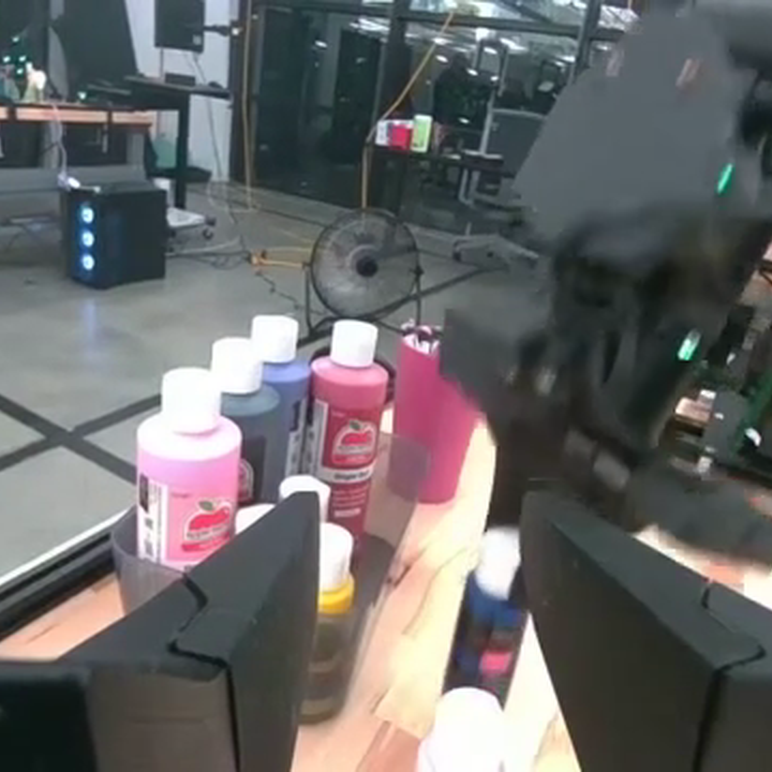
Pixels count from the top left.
The Euclidean distance from the pink bottle @ [187, 436] to the white cap @ [187, 382] measures 0.025 meters.
The span of the white cap @ [187, 382] from edge to edge is 0.027 meters.
